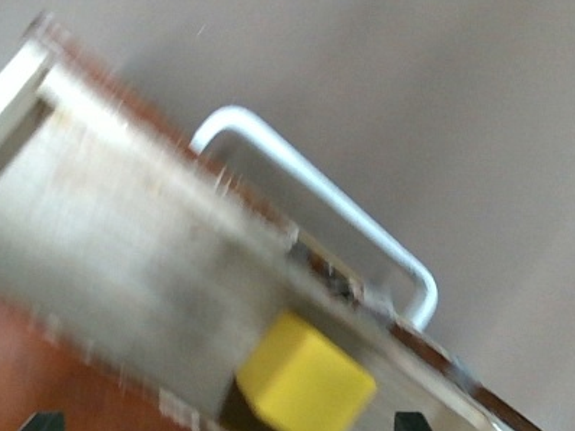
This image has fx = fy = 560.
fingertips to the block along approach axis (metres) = 0.118
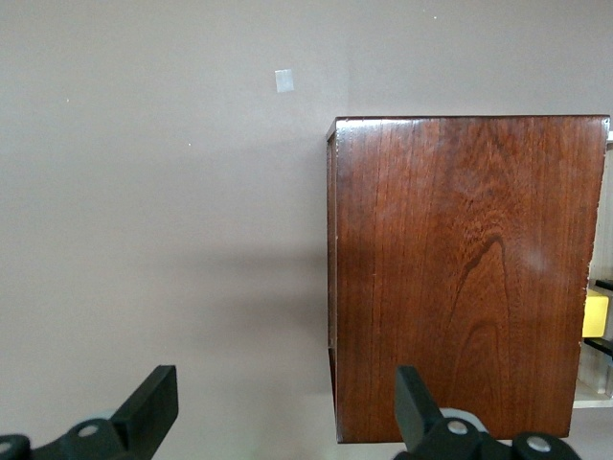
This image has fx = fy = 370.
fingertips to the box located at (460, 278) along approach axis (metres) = 0.205
